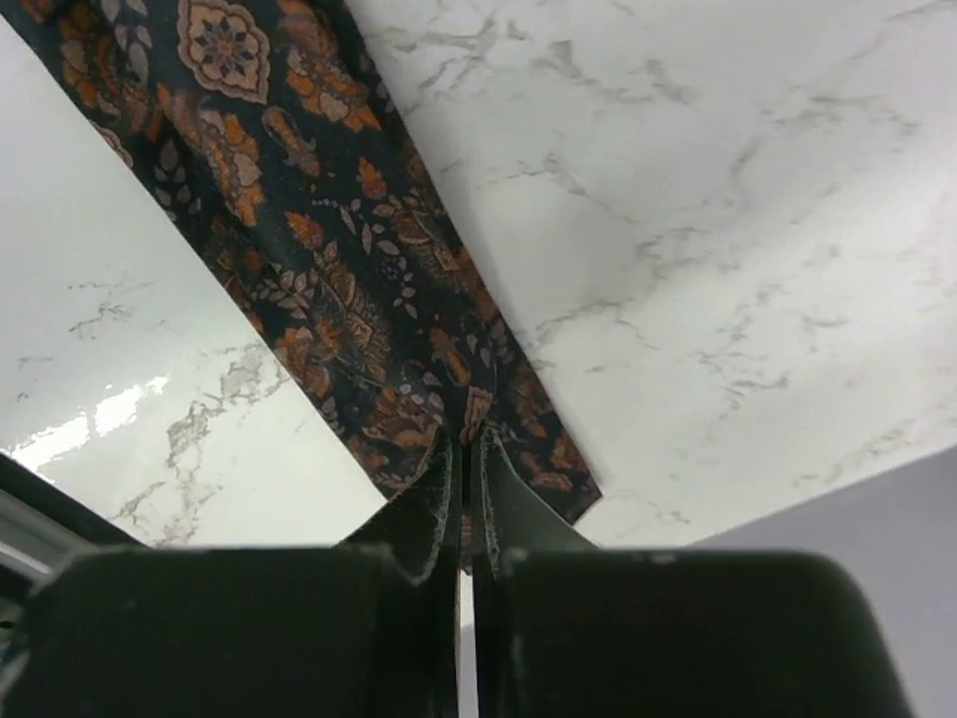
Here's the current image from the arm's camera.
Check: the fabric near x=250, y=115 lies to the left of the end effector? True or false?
true
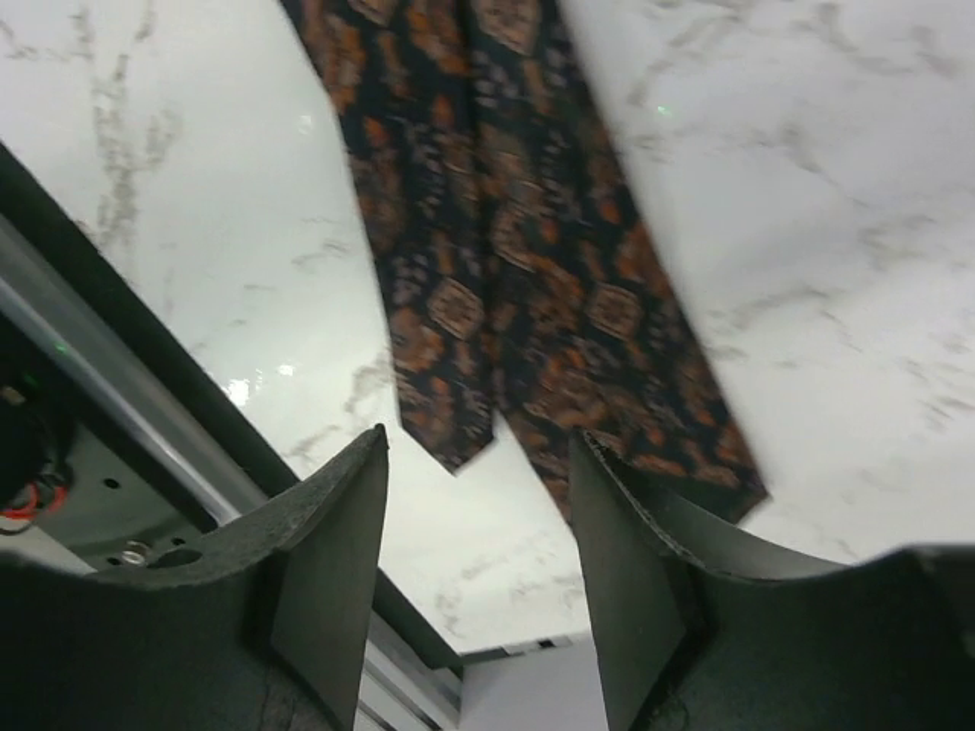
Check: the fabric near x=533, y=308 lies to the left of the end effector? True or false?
false
